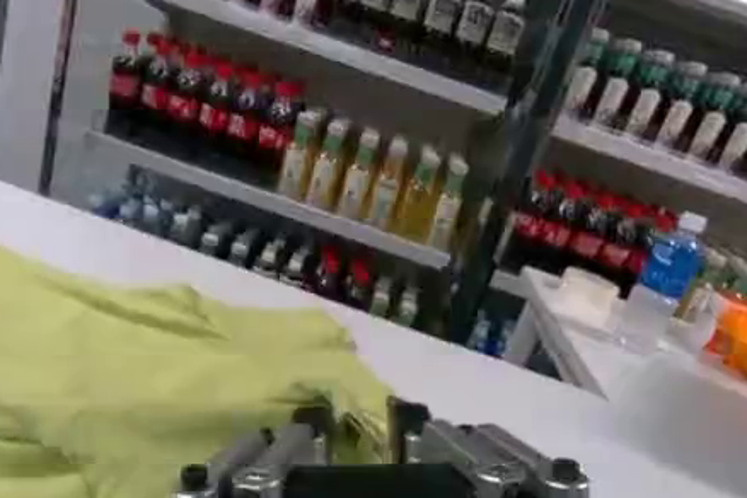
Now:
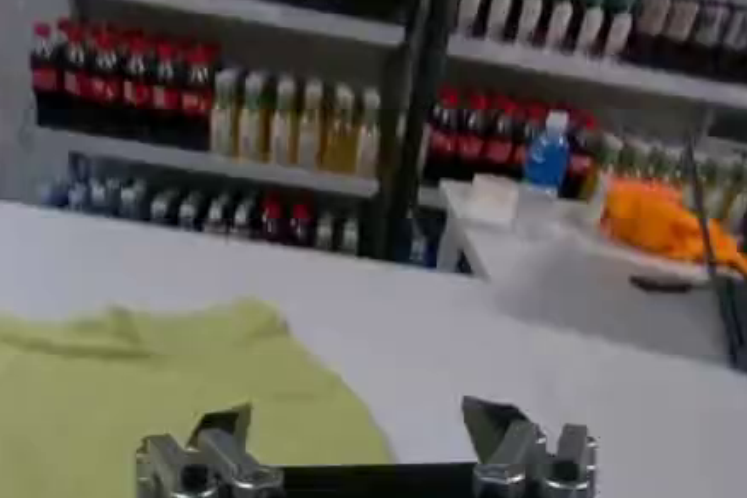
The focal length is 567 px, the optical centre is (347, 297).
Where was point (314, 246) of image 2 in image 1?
[368, 310]
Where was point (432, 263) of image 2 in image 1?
[495, 353]
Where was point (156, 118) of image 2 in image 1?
[228, 146]
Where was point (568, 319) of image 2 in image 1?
[716, 474]
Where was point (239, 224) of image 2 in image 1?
[292, 271]
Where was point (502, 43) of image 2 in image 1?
[608, 132]
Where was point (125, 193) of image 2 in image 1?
[178, 217]
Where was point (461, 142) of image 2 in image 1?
[547, 228]
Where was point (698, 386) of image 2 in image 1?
out of view
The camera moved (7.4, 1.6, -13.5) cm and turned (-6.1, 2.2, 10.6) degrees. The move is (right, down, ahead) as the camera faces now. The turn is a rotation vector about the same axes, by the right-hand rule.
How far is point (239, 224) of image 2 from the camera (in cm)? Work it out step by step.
Match in image 1: (292, 271)
Lens distortion: small
Corrected for the turn = (292, 271) rotated by (6.1, -2.2, -10.6) degrees = (260, 223)
Disparity in x = 260 - 239 = 21 px
Pixels from centre = 260 - 347 = -87 px
Depth = (focal length · move right - pixels from centre · move ahead) / disparity = (567 · 7.4 - (-87) · (-13.5)) / 21 = (4195.8 - 1174.5) / 21 = 3021.3 / 21 = 143.9 cm
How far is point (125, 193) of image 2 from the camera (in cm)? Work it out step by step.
Match in image 1: (178, 217)
Lens distortion: small
Corrected for the turn = (178, 217) rotated by (6.1, -2.2, -10.6) degrees = (133, 189)
Disparity in x = 133 - 125 = 8 px, too small to triangulate
Depth by eye ≈ 144.8 cm
